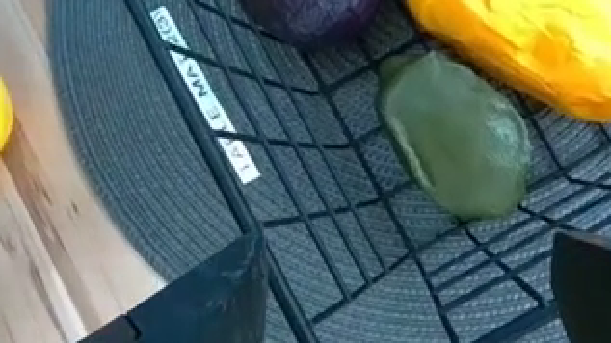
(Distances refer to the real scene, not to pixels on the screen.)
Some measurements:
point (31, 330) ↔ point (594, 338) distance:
28 centimetres
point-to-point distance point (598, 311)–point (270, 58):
24 centimetres
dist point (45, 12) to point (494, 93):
23 centimetres
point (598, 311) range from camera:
9 centimetres
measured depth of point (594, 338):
9 centimetres
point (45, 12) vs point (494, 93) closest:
point (494, 93)
